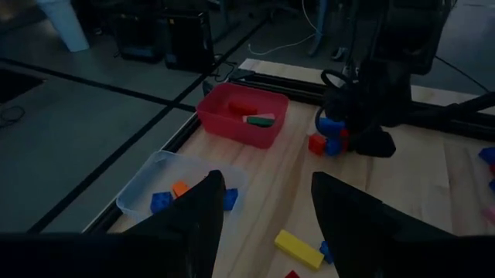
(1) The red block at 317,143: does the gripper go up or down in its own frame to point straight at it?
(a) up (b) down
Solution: b
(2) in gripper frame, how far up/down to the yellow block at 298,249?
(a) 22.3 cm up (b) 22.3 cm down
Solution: b
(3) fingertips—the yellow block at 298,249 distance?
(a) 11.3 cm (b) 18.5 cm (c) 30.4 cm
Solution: c
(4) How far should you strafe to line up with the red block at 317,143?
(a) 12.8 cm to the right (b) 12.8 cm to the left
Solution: a
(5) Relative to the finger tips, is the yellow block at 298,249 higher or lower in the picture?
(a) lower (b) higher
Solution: a
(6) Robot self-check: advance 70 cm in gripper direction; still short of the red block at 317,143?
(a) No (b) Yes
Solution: a
